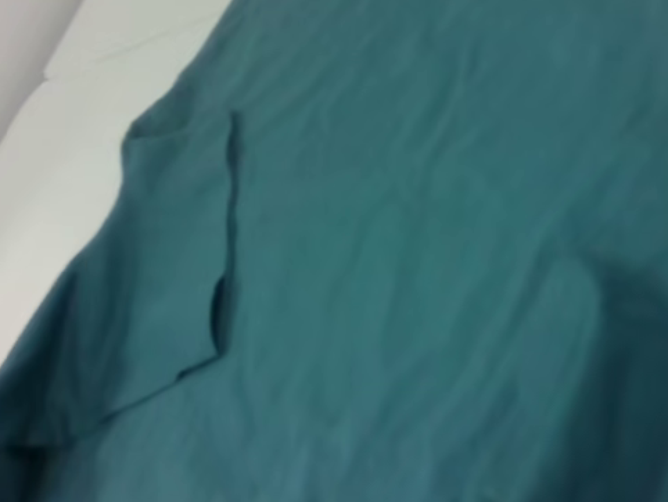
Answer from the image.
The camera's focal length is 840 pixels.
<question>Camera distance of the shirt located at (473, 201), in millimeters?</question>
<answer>347 mm.</answer>
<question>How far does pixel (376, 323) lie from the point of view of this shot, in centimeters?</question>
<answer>35.4 cm.</answer>
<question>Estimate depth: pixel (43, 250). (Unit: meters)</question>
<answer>0.659 m.</answer>
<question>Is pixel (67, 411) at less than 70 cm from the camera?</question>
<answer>Yes.</answer>
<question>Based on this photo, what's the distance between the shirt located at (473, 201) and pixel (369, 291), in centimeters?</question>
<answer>6.0 cm.</answer>
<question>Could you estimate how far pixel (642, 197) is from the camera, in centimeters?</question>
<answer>28.7 cm.</answer>
